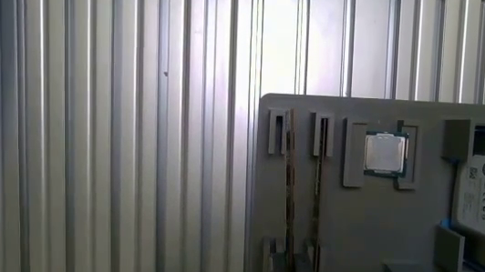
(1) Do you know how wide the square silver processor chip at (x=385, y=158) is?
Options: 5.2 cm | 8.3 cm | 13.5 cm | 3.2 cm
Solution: 3.2 cm
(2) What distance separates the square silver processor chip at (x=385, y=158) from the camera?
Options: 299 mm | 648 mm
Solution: 299 mm
